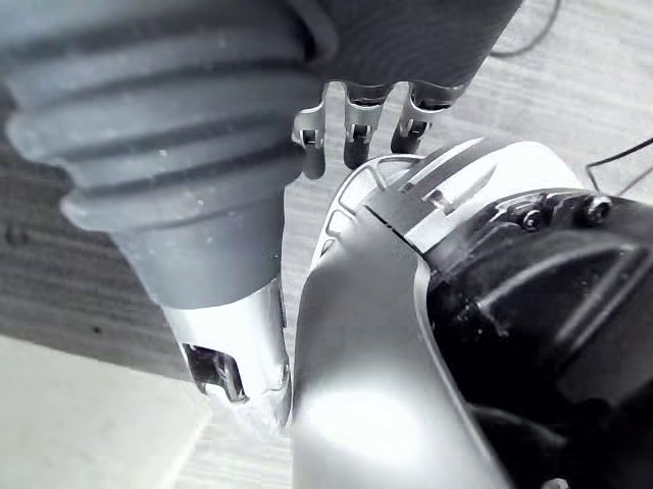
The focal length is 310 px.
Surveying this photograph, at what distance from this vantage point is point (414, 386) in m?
0.071

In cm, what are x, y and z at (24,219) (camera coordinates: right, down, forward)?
(-59.0, -7.2, 62.2)

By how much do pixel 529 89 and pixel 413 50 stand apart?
2.084 feet

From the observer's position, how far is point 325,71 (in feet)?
0.254

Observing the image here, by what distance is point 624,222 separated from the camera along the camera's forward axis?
0.092 m

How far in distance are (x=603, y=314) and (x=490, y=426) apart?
0.061 metres

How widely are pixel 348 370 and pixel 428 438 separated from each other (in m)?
0.022

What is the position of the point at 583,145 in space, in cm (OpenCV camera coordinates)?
(47.6, -19.8, 55.6)

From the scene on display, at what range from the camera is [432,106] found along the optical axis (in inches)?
4.27

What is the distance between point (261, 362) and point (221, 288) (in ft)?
0.075

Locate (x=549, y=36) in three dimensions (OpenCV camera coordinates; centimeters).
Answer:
(40.0, -38.0, 53.1)

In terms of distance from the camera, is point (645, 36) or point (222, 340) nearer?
point (222, 340)

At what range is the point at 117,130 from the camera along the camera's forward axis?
1.70 inches

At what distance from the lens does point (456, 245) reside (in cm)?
9.9

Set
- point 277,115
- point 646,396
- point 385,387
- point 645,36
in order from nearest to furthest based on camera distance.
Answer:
point 277,115
point 385,387
point 646,396
point 645,36

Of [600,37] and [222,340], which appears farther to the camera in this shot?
[600,37]

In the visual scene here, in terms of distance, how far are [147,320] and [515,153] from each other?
705 millimetres

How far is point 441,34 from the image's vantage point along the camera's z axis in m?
0.072

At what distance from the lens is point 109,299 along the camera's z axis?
25.19 inches

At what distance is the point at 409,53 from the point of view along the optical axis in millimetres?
74

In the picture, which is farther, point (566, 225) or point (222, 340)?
point (566, 225)

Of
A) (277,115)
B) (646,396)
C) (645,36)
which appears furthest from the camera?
(645,36)
